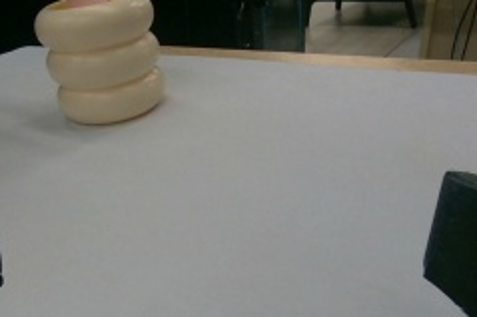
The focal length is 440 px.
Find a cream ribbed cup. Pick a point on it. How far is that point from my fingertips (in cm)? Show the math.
Where the fingertips would meet: at (215, 220), depth ≈ 11.2 cm
Cream ribbed cup: at (100, 42), depth ≈ 35.1 cm
Forward = object depth − fingertip depth = 35.1 − 11.2 = 23.9 cm
Right of the fingertips ≈ -7.4 cm
Down from the fingertips ≈ -13.0 cm
Straight-line distance = √(forward² + right² + down²) = √(23.9² + (-7.4)² + (-13.0)²) = 28.2 cm
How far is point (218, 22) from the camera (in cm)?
158.0
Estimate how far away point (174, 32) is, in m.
1.463
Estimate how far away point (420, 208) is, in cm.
22.8
